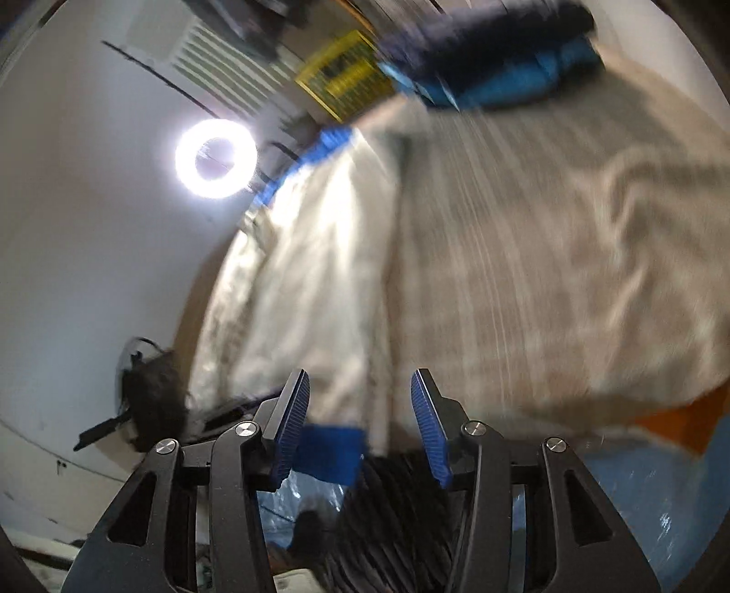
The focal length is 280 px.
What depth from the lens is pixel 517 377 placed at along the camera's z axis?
141mm

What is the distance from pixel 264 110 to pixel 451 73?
1184 mm

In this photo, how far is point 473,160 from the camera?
9.64 inches

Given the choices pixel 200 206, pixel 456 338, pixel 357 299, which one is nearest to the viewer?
pixel 456 338

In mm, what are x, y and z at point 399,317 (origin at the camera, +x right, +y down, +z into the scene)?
(32, 11, 234)

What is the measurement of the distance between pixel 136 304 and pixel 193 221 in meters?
1.01

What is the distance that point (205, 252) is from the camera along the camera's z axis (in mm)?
2630

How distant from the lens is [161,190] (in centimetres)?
185.0

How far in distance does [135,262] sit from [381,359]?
2.96 m

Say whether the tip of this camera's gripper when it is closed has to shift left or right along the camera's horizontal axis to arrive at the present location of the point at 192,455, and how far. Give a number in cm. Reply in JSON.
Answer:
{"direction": "left", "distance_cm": 4.7}

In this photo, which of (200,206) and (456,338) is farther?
(200,206)

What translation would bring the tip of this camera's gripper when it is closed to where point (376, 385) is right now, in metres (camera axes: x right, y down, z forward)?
(0.010, 0.025, 0.077)

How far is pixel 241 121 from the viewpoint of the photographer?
103.8 cm

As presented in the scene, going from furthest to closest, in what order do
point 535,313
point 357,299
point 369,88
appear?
point 369,88, point 357,299, point 535,313

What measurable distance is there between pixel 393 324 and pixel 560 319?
5.35 inches

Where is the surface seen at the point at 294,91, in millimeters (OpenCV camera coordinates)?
(-296, -939, 961)

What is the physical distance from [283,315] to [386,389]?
18.0 cm

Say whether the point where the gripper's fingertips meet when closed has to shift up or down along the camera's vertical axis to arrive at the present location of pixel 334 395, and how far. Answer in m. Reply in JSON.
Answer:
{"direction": "down", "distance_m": 0.037}

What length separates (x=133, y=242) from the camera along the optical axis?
2072mm

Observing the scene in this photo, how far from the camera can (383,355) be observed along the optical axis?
221 millimetres

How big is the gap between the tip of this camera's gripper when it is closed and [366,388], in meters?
0.08

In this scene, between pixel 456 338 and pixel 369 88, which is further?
pixel 369 88

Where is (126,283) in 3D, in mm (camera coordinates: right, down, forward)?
(-2265, -191, 2015)

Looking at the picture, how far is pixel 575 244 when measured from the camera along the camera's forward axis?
0.14 metres

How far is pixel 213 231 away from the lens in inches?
92.43

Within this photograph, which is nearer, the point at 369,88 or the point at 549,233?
the point at 549,233

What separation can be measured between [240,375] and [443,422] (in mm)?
345
